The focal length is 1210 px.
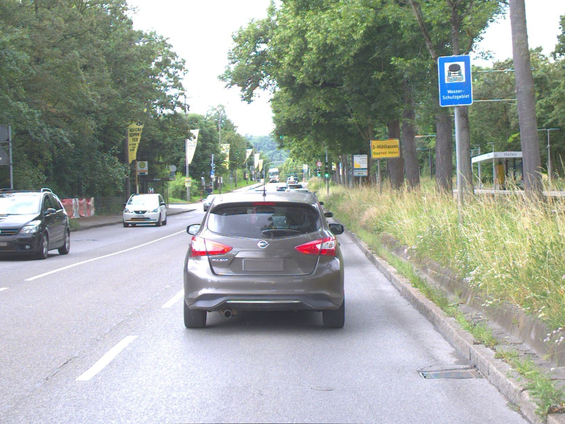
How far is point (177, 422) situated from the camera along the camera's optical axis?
817 centimetres

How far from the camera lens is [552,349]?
887 centimetres

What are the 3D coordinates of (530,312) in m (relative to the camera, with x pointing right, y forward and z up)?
(2.21, 10.85, -0.89)

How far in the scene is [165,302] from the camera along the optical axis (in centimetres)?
1657

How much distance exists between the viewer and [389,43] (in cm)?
3448

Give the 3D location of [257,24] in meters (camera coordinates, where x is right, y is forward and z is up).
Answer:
(-1.09, 52.51, 8.09)

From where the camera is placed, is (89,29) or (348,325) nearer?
(348,325)

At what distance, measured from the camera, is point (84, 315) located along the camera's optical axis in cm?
1500

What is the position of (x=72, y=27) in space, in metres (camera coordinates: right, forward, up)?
(-8.70, 50.02, 7.62)

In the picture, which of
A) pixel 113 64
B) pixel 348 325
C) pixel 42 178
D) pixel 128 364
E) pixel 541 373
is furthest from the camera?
pixel 113 64

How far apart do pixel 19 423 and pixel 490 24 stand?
76.2 ft

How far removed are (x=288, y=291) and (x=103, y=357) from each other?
216cm

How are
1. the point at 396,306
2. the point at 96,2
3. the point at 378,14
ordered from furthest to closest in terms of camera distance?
the point at 96,2 → the point at 378,14 → the point at 396,306

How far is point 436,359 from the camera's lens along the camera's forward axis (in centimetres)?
1103

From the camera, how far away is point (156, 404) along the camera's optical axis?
889 centimetres

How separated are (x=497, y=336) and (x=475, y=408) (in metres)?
2.32

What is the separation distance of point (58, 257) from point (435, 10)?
12078 mm

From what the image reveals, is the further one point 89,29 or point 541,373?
point 89,29

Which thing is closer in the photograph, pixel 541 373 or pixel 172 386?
pixel 541 373

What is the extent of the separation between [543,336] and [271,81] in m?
43.7

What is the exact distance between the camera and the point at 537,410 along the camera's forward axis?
7632 millimetres

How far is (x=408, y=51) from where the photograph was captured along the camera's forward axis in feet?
113

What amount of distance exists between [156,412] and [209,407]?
0.41 meters
